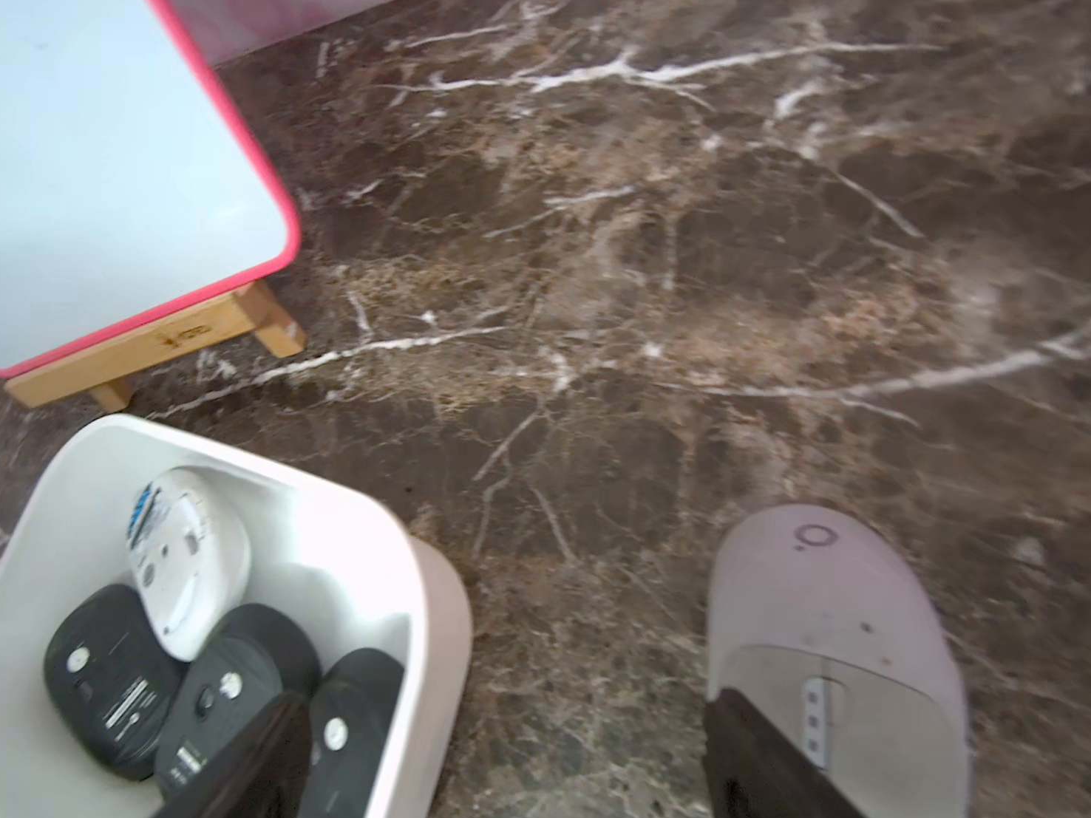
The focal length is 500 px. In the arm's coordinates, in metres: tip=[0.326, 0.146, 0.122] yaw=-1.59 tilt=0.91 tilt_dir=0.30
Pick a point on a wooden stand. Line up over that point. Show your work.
Wooden stand: at (239, 312)
Going straight down, the gripper lands at: (609, 689)
Gap right in the picture ≈ -0.168 m
Gap up in the picture ≈ 0.163 m
Picture right, in the arm's axes = (cos(yaw), sin(yaw)) = (cos(-1.59), sin(-1.59)) = (-0.019, -1.000)
Picture up, in the arm's axes = (-sin(yaw), cos(yaw)) = (1.000, -0.019)
Move = gap right × picture right + gap up × picture up = -0.168 × (-0.019, -1.000) + 0.163 × (1.000, -0.019) = (0.166, 0.165) m
Target = tip + move = (0.326, 0.146) + (0.166, 0.165) = (0.492, 0.311) m
Distance to move = √(0.166² + 0.165²) = 0.234 m
Lined up to begin with (within 0.02 m)? 0.234 ≥ 0.02, so no
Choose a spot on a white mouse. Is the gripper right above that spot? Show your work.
White mouse: at (190, 553)
Going straight down, the gripper lands at: (609, 689)
Gap right in the picture ≈ -0.193 m
Gap up in the picture ≈ 0.052 m
Picture right, in the arm's axes = (cos(yaw), sin(yaw)) = (cos(-1.59), sin(-1.59)) = (-0.019, -1.000)
Picture up, in the arm's axes = (-sin(yaw), cos(yaw)) = (1.000, -0.019)
Move = gap right × picture right + gap up × picture up = -0.193 × (-0.019, -1.000) + 0.052 × (1.000, -0.019) = (0.056, 0.192) m
Target = tip + move = (0.326, 0.146) + (0.056, 0.192) = (0.382, 0.338) m
Distance to move = √(0.056² + 0.192²) = 0.200 m
Lined up (within 0.02 m)? 0.200 ≥ 0.02, so no
